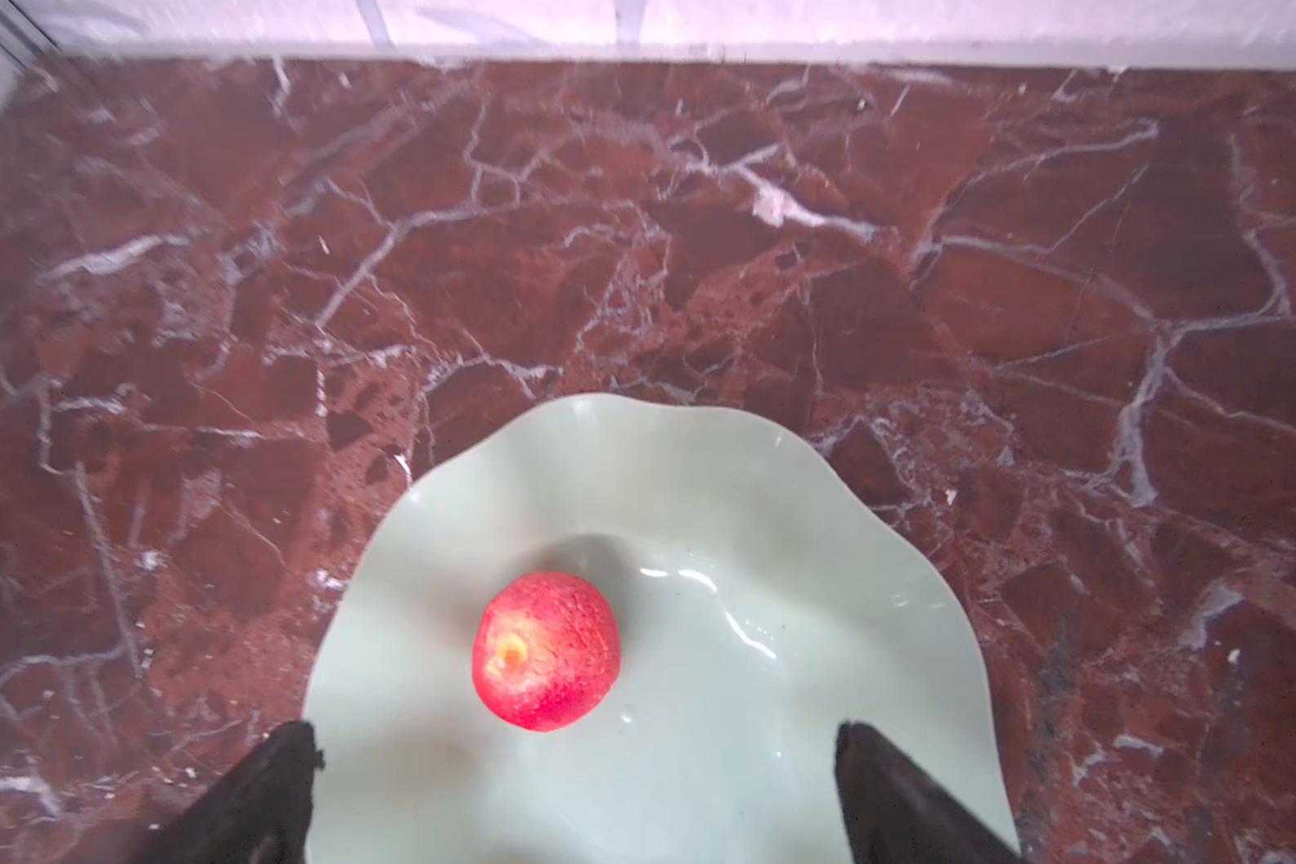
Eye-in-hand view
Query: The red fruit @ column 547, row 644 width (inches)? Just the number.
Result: 2.2
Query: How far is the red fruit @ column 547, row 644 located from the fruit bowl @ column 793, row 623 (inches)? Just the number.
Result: 3.8
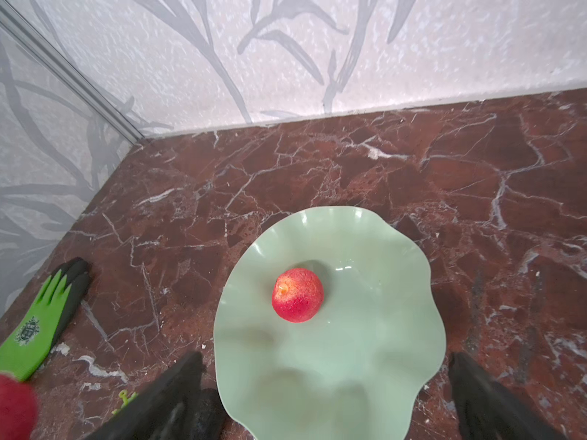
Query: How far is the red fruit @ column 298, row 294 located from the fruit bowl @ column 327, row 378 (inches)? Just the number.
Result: 3.4
